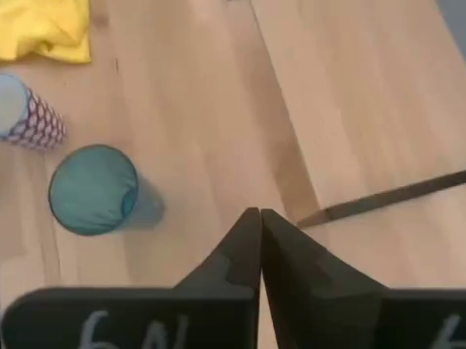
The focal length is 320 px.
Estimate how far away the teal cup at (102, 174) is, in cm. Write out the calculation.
Actual size ≈ 8.6 cm
Edges: (98, 145), (110, 230)
Size in the image = sqrt((110 - 98)^2 + (230 - 145)^2) = 86 px
Distance = focal length * actual size / size in the image = 320 * 8.6 / 86 = 32.0 cm
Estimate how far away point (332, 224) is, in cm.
43.4
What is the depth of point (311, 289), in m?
0.061
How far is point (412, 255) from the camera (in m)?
0.419
